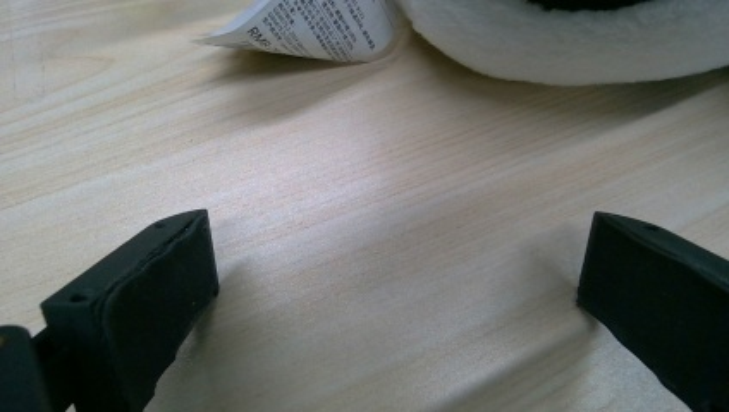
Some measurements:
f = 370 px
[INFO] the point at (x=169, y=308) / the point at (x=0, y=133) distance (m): 0.106
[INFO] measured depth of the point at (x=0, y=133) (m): 0.120
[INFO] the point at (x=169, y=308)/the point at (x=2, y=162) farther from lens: point at (x=2, y=162)
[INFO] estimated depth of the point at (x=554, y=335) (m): 0.092
